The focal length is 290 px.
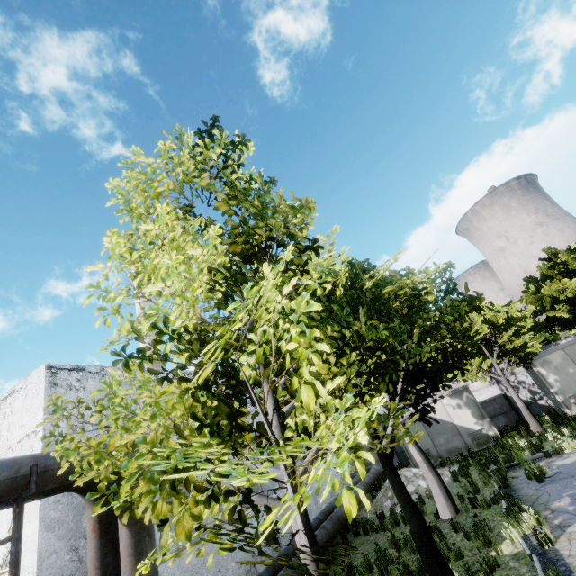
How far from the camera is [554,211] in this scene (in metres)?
75.2

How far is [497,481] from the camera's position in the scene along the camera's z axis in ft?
36.8

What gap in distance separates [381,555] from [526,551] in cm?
398

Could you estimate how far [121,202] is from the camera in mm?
5238

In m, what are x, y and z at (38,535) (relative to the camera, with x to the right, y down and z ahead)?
(-5.01, 4.96, 5.78)

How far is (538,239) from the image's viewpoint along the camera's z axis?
73.8 m

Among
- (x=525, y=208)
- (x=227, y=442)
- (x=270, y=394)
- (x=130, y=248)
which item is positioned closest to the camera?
(x=227, y=442)

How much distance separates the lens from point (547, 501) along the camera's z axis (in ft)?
28.3

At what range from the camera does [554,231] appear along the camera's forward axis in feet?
238

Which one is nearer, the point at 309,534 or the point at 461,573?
the point at 309,534

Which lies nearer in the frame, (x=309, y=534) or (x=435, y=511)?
(x=309, y=534)

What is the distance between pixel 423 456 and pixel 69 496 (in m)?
11.5

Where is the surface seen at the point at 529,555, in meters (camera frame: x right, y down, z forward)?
(5.47, 6.06, 6.52)

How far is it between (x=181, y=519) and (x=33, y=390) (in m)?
6.83

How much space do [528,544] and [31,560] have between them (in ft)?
36.6

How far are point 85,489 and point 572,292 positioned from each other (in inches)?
1109

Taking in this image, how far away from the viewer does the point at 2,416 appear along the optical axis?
773 centimetres

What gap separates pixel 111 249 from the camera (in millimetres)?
3268

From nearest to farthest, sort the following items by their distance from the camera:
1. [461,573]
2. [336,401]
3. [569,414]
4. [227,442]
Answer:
[227,442] < [336,401] < [461,573] < [569,414]

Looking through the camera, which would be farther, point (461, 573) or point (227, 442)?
point (461, 573)

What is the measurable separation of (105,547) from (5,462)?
2794 millimetres

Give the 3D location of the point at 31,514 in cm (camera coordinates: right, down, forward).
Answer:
(-540, 476, 605)

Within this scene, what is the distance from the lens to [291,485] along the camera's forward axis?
9.86ft
